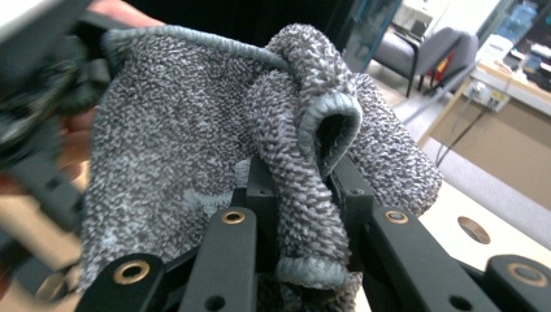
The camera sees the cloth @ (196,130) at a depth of 99 millimetres.
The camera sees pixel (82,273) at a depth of 80 millimetres.
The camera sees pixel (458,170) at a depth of 1604 millimetres.
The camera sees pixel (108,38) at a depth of 115 millimetres.
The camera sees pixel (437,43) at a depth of 2738 millimetres.
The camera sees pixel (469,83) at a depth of 1299 millimetres.
